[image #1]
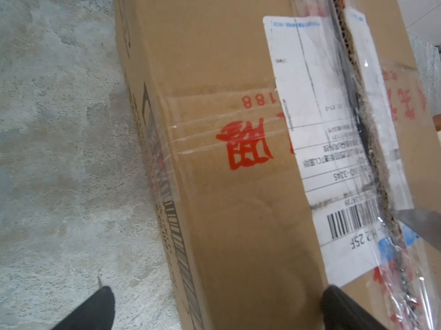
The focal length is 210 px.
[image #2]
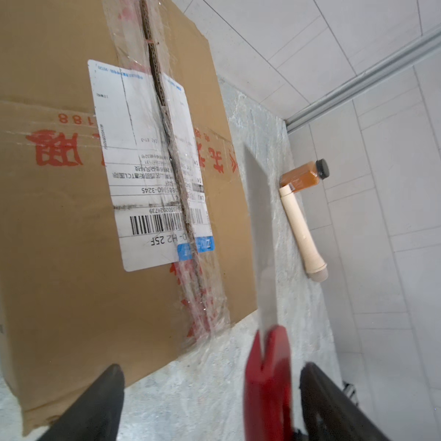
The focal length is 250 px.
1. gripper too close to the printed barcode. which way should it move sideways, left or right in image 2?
right
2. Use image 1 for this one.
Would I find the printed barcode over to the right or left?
right
